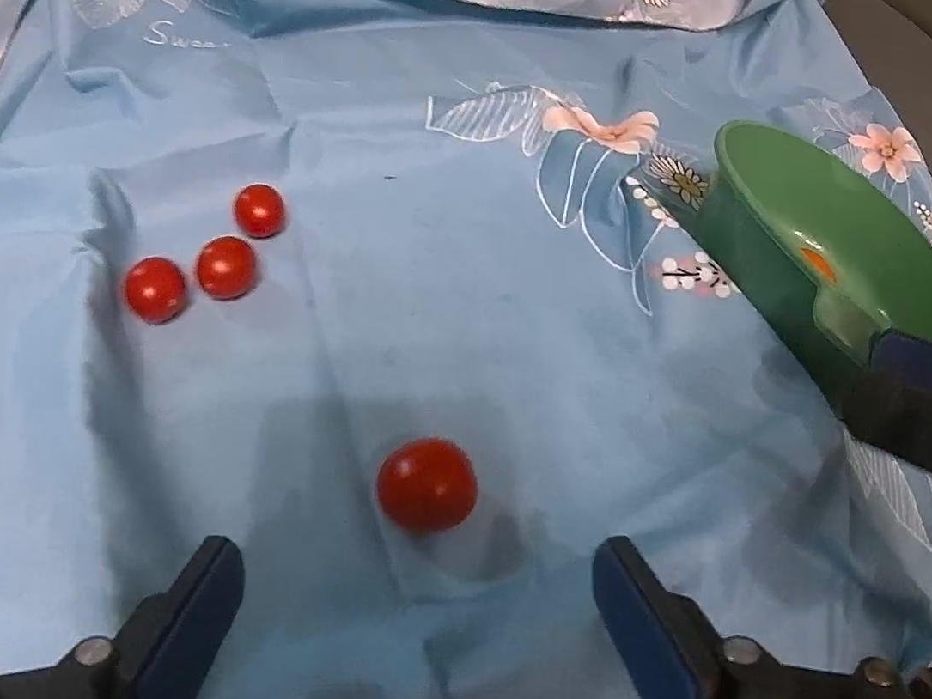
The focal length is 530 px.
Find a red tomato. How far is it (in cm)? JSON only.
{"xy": [426, 484], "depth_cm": 15.9}
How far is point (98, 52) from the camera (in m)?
0.319
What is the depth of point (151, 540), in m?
0.144
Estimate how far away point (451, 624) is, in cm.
14.9
